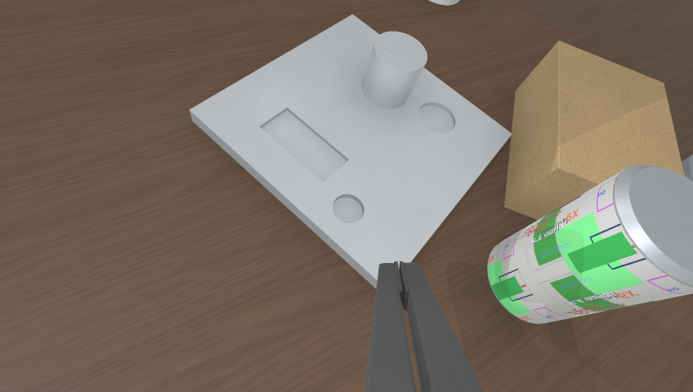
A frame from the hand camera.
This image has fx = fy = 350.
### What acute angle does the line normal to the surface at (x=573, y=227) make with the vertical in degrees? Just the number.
90

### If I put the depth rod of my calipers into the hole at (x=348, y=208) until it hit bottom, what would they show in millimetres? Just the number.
5

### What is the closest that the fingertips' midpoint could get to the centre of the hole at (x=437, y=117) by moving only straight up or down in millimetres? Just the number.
196

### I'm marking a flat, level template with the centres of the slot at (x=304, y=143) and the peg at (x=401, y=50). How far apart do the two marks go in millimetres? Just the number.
99

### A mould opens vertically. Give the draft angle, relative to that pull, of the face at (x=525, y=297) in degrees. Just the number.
0

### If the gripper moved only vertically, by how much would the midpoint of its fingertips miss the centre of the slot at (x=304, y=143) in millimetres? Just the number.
133

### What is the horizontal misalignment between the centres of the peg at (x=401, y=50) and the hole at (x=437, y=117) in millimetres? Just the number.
54

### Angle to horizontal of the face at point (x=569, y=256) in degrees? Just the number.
90

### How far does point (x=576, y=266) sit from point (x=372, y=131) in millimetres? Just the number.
174

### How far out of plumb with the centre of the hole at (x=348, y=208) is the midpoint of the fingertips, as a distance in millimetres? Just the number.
76

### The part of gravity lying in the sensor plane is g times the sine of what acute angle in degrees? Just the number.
30

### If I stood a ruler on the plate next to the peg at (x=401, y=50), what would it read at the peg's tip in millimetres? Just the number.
44

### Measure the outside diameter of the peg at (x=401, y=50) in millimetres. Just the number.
45

